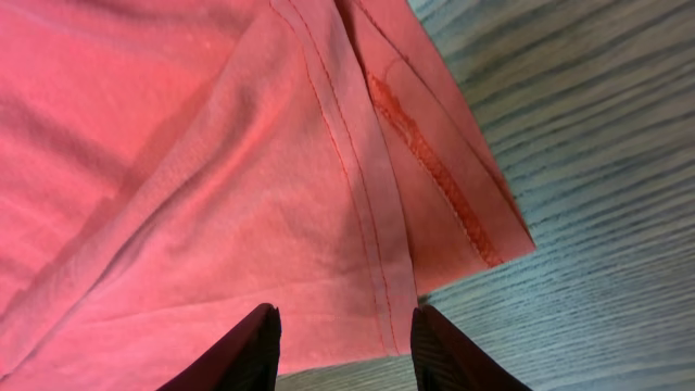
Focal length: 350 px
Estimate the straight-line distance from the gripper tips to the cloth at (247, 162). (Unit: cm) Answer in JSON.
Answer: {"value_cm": 8.6}
